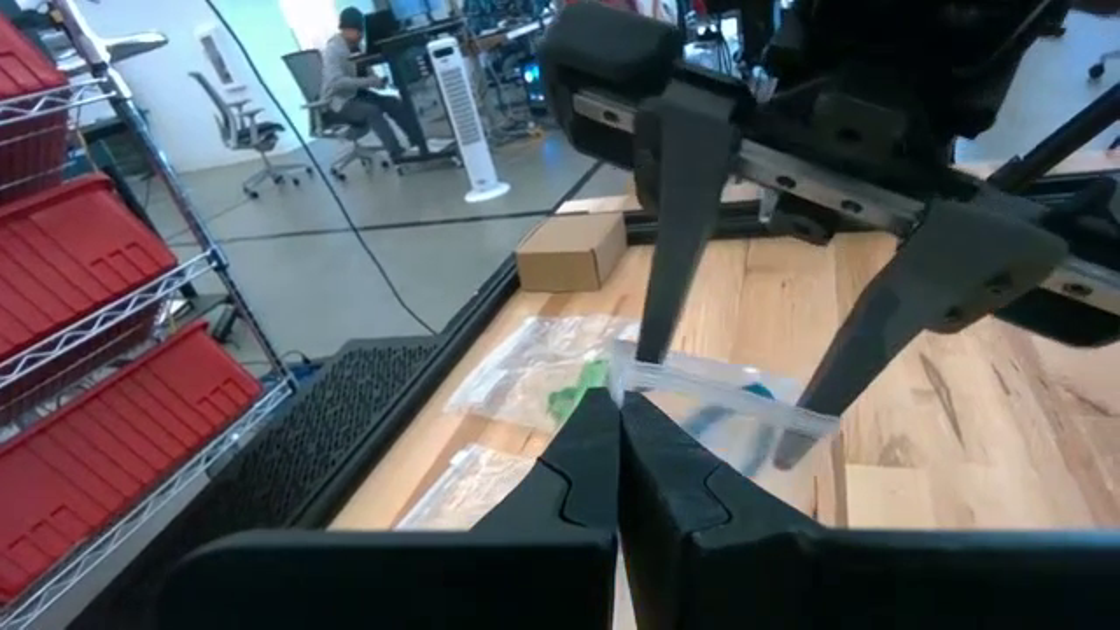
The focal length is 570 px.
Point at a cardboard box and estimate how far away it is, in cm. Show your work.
Pixel: (569, 252)
Opposite edges: (517, 252), (622, 252)
Size in the image = 622 - 517 = 105 px
Physical size ≈ 12.6 cm
Depth = focal length · physical size / size in the image = 570 · 12.6 / 105 = 68.4 cm
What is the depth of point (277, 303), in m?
2.878
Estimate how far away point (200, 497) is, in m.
0.738
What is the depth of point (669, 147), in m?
0.160
